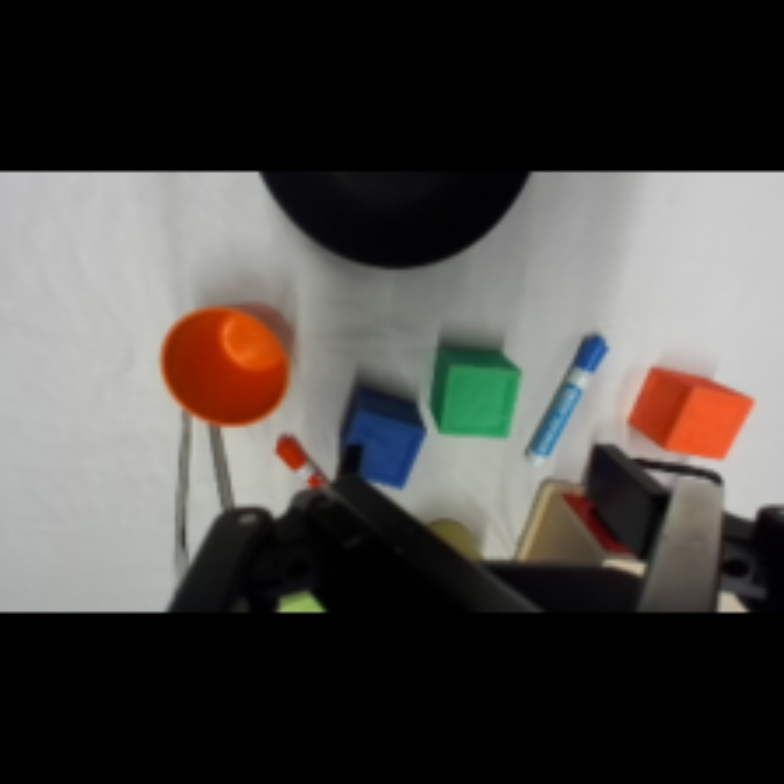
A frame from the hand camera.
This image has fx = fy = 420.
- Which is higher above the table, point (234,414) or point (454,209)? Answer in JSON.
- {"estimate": "point (234,414)"}
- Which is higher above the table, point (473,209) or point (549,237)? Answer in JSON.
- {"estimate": "point (473,209)"}
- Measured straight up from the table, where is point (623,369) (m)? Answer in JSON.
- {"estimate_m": 0.000}
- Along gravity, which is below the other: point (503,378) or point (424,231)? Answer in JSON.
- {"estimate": "point (424,231)"}
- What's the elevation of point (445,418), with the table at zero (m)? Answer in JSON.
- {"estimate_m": 0.050}
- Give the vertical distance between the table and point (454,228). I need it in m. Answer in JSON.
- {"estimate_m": 0.040}
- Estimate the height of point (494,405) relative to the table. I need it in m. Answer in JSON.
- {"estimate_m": 0.049}
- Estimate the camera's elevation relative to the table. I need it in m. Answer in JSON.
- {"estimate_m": 0.344}
